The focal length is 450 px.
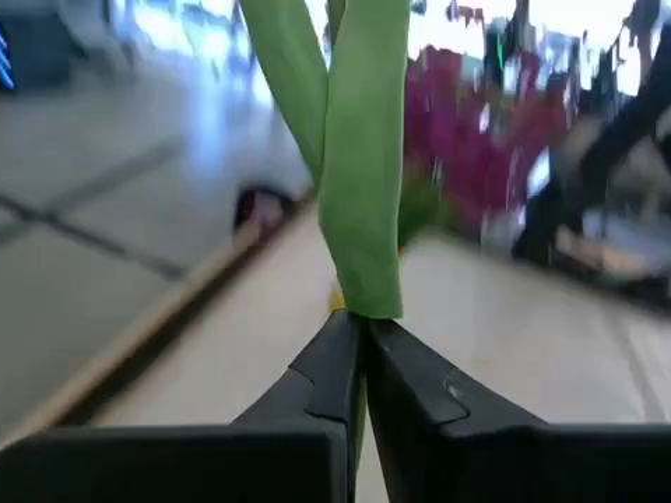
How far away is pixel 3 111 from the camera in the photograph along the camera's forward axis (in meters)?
2.377

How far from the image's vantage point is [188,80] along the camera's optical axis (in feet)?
11.347

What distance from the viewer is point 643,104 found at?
56.8 cm

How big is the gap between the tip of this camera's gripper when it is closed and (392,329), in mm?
16

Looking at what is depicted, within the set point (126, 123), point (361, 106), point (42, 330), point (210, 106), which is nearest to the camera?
point (361, 106)

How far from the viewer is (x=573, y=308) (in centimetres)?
65.7

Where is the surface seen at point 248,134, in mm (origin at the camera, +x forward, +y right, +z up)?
(2847, -554, 736)

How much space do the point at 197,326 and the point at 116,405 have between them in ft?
0.382

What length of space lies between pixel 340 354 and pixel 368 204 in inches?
1.29

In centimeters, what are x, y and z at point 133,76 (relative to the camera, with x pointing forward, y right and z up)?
(329.4, -149.9, 130.0)

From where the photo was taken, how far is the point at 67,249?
1.608 meters

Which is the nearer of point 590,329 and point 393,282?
point 393,282

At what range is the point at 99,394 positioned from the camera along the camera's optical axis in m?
0.374

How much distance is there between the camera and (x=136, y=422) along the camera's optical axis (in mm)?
370

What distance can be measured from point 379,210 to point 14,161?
2441mm

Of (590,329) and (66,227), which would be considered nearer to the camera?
(590,329)

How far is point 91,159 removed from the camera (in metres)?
2.167

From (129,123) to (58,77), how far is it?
2.081ft

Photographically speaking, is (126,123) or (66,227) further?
(126,123)

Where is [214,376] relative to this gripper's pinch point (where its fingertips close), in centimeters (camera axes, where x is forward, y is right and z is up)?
(31.6, -12.1, -9.9)

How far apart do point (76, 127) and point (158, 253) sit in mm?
1225

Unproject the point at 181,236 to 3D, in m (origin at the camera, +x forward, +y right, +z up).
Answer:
(1.832, -0.634, 0.060)

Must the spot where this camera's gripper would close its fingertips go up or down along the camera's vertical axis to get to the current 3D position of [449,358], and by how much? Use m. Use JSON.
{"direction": "down", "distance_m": 0.101}

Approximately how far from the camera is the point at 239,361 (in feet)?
1.466

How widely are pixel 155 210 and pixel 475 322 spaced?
5.516 ft

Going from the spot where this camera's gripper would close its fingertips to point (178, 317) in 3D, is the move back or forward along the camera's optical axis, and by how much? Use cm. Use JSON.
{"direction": "forward", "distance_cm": 35.4}

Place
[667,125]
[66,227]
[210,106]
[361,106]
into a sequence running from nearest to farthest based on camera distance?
[361,106], [667,125], [66,227], [210,106]
